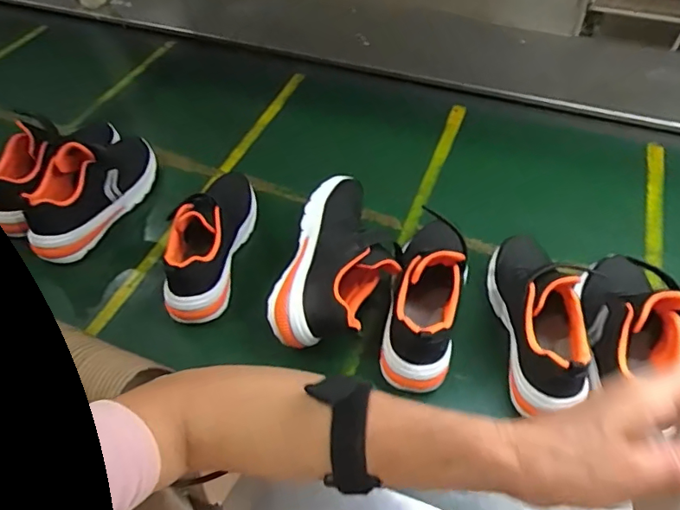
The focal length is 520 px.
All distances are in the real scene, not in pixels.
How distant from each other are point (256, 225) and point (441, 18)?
25.84 inches

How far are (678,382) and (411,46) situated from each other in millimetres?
986

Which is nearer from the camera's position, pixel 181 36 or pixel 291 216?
pixel 291 216

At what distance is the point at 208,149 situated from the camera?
3.439 ft

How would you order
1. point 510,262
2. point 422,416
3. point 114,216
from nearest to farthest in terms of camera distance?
1. point 422,416
2. point 510,262
3. point 114,216

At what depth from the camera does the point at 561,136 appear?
94.1 centimetres

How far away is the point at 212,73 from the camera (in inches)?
43.61

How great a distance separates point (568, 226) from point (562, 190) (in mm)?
66

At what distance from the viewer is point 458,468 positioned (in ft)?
0.953

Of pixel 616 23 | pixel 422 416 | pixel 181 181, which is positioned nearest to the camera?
pixel 422 416

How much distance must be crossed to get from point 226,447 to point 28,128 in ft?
2.307

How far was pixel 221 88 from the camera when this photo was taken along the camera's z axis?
1096 millimetres

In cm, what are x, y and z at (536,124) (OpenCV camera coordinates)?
(36.5, -24.2, 95.8)

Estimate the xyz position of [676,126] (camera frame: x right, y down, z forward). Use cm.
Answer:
(58.8, -22.5, 90.3)

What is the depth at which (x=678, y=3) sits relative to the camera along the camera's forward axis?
2069 mm

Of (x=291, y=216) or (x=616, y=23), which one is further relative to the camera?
(x=616, y=23)

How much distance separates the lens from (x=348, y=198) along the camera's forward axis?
0.719 m

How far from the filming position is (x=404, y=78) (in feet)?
3.363

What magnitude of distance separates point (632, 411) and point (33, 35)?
138.7 centimetres

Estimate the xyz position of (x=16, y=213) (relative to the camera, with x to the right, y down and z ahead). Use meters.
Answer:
(-0.472, -0.060, 0.754)

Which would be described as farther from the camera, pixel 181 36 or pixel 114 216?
pixel 181 36

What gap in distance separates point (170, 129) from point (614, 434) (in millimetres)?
999

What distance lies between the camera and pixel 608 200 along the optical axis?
897mm
